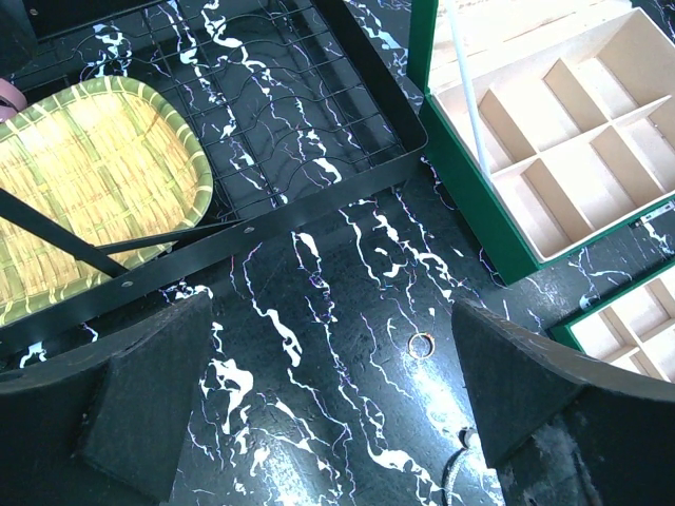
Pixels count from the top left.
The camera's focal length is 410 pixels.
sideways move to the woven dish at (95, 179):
Left 0.203 m
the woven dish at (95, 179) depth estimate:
0.341 m
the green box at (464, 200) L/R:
Right
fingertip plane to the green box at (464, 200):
0.191 m
